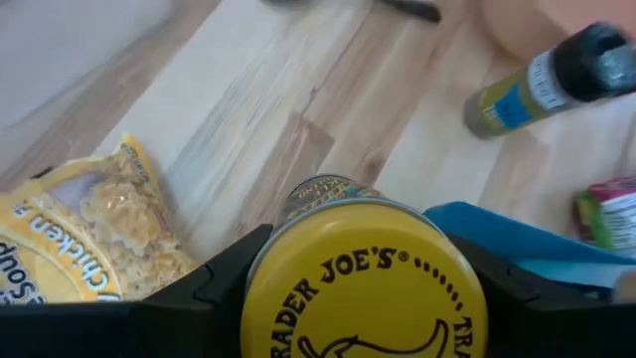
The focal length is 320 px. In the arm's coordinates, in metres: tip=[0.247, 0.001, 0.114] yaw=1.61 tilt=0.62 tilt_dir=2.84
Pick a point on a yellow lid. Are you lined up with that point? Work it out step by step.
Yellow lid: at (363, 278)
Going straight down, the gripper lands at: (292, 249)
Offset right in the picture ≈ -0.013 m (as if seen from straight overhead; perspective puts the point's pixel right of the landing spot)
Offset up in the picture ≈ -0.009 m
Picture right, in the arm's axes = (cos(yaw), sin(yaw)) = (cos(1.61), sin(1.61)) = (-0.039, 0.999)
Picture up, in the arm's axes = (-sin(yaw), cos(yaw)) = (-0.999, -0.039)
Move = offset right × picture right + offset up × picture up = -0.013 × (-0.039, 0.999) + (-0.009) × (-0.999, -0.039) = (0.009, -0.013) m
Goal = tip + move = (0.247, 0.001) + (0.009, -0.013) = (0.256, -0.012) m
Length of the move = √(0.009² + (-0.013)²) = 0.016 m
Lined up (within 0.02 m)? 0.016 < 0.02, so yes
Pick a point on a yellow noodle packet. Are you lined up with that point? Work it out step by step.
Yellow noodle packet: at (89, 239)
Going straight down, the gripper lands at: (292, 249)
Offset right in the picture ≈ -0.112 m
Offset up in the picture ≈ 0.003 m
Picture right, in the arm's axes = (cos(yaw), sin(yaw)) = (cos(1.61), sin(1.61)) = (-0.039, 0.999)
Picture up, in the arm's axes = (-sin(yaw), cos(yaw)) = (-0.999, -0.039)
Move = offset right × picture right + offset up × picture up = -0.112 × (-0.039, 0.999) + 0.003 × (-0.999, -0.039) = (0.001, -0.112) m
Goal = tip + move = (0.247, 0.001) + (0.001, -0.112) = (0.248, -0.111) m
Length of the move = √(0.001² + (-0.112)²) = 0.112 m
Lined up (within 0.02 m)? 0.112 ≥ 0.02, so no
